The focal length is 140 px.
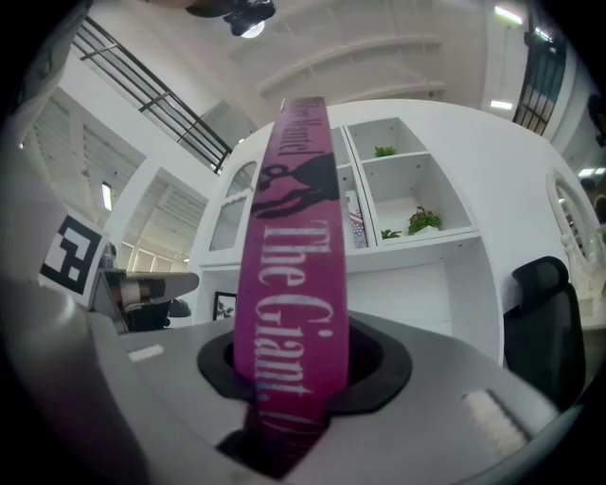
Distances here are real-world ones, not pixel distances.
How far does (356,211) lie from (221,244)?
0.531 m

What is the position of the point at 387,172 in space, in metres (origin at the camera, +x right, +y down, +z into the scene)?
(0.304, -0.247, 0.460)

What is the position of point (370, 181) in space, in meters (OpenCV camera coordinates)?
(0.253, -0.226, 0.506)

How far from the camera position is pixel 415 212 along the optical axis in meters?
0.524

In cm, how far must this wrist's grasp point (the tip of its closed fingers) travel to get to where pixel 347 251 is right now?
26.5

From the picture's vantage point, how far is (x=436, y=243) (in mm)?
270

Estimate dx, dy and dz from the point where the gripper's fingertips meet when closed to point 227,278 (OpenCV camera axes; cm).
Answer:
(-38.5, 14.1, 55.3)

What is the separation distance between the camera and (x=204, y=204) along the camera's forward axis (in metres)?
1.771

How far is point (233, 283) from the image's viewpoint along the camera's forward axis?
68.6 centimetres

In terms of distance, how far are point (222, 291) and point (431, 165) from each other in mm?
1008

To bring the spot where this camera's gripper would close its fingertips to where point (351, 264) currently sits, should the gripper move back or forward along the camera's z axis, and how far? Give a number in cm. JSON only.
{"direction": "forward", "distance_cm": 31.6}

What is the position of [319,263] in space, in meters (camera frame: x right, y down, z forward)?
(0.006, 0.011, 0.062)

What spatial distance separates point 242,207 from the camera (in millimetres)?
569

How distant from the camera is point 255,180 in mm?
607

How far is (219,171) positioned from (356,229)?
8.393 ft

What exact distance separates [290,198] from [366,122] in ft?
2.475

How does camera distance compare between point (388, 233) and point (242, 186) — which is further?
point (242, 186)

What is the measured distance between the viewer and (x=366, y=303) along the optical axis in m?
0.481

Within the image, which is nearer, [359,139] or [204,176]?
[359,139]

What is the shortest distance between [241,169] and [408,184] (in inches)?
33.28

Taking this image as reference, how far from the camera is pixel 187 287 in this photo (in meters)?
0.151

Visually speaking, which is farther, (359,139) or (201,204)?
(201,204)

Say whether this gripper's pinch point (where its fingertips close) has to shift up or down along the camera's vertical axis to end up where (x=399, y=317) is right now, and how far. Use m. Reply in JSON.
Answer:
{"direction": "down", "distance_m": 0.221}

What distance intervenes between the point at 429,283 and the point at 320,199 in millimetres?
584

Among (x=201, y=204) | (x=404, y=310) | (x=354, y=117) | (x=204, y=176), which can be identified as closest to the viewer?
(x=404, y=310)

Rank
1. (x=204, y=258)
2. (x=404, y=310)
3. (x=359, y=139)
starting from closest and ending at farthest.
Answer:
(x=404, y=310) < (x=204, y=258) < (x=359, y=139)

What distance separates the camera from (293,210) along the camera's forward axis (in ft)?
0.239
